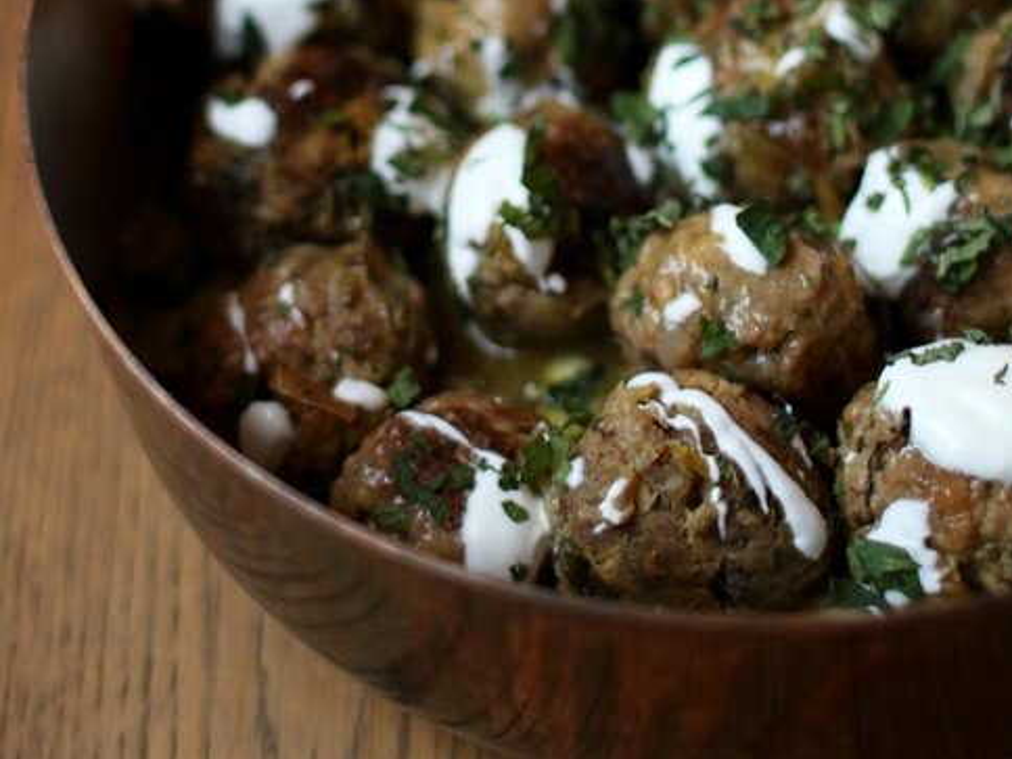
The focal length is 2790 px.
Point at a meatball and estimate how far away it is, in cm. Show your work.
Pixel: (691, 500)
Opposite edges: (559, 484), (829, 519)
Size in pixels = √((829 − 559)² + (519 − 484)²) = 272 px
Actual size ≈ 4.0 cm
Depth = focal length × actual size ÷ size in pixels = 2790 × 4.0 ÷ 272 = 41.0 cm
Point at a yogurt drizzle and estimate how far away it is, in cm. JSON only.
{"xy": [994, 415], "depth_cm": 40.3}
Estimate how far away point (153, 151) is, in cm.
50.6
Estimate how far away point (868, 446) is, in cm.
41.1
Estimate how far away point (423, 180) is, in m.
0.478
